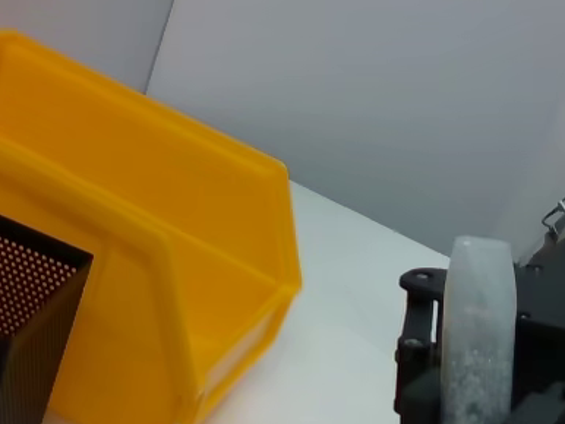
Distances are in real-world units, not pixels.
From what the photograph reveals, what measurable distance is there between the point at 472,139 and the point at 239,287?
0.473 m

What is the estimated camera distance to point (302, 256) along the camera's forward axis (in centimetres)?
67.1

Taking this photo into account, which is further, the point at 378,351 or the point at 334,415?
the point at 378,351

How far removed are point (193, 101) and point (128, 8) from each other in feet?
0.533

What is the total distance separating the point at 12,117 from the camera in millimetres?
511

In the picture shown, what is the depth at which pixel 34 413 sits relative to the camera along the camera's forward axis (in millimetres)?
347

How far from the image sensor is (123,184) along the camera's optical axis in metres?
0.500

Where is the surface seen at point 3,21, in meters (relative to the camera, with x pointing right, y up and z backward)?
(-0.186, 0.127, -0.599)

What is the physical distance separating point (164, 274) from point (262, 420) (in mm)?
147

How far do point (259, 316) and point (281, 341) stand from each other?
11.0 centimetres

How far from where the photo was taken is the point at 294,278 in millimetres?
488

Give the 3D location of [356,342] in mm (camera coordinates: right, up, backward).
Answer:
(48, -86, -583)

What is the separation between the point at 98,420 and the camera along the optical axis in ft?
1.317

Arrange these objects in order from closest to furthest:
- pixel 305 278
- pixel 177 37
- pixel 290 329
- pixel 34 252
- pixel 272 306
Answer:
pixel 34 252 → pixel 272 306 → pixel 290 329 → pixel 305 278 → pixel 177 37

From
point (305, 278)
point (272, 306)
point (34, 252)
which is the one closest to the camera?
point (34, 252)

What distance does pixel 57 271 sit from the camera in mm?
343

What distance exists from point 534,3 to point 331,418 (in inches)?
19.75

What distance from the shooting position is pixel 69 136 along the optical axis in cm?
50.3

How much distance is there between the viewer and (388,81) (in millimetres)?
884

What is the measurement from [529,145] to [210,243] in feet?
1.578

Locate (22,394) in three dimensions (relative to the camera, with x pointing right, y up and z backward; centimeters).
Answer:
(-9.3, -6.5, -31.4)

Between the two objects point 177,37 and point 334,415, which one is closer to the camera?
point 334,415

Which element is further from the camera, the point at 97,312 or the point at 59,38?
the point at 59,38
